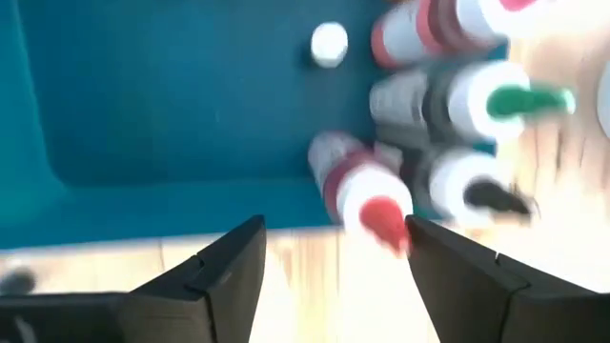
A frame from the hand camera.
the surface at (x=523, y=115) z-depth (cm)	11
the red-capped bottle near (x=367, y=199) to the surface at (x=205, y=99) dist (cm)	13
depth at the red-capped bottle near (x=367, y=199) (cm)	12
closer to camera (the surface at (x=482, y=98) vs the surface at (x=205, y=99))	surface at (x=482, y=98)
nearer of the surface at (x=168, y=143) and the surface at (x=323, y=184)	surface at (x=323, y=184)
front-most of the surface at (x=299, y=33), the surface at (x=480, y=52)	surface at (x=480, y=52)
